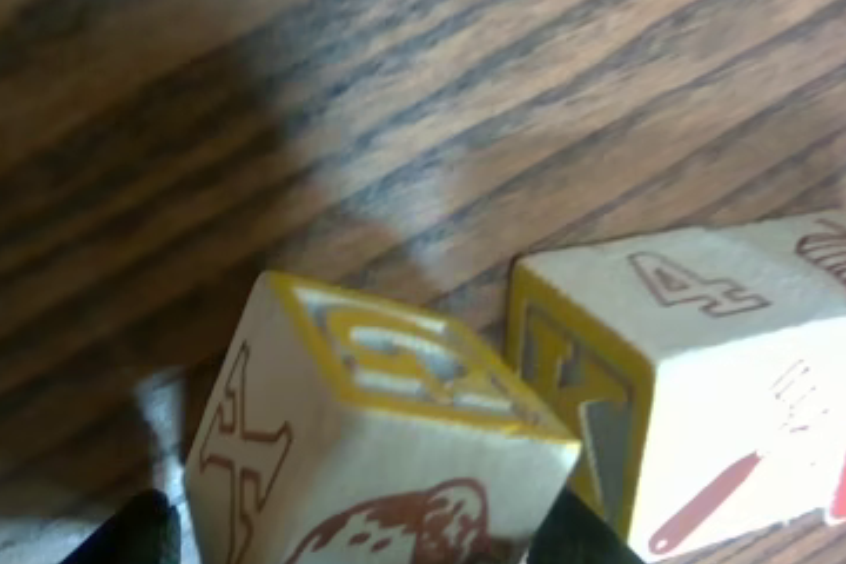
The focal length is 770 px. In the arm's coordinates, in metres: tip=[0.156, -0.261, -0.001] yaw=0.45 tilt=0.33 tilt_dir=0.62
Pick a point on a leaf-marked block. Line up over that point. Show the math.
Leaf-marked block: pixel (379, 464)
Where the gripper would land: (336, 532)
Error right in the picture ≈ -0.002 m
Error up in the picture ≈ 0.024 m
Picture right, in the arm's axes = (cos(yaw), sin(yaw)) = (cos(0.45), sin(0.45)) = (0.900, 0.435)
Picture up, in the arm's axes = (-sin(yaw), cos(yaw)) = (-0.435, 0.900)
Move = error right × picture right + error up × picture up = -0.002 × (0.900, 0.435) + 0.024 × (-0.435, 0.900) = (-0.012, 0.021) m
Goal = tip + move = (0.156, -0.261) + (-0.012, 0.021) = (0.144, -0.240) m
Length of the move = √((-0.012)² + 0.021²) = 0.024 m
Lined up before moving (within 0.02 m)? 0.024 ≥ 0.02, so no
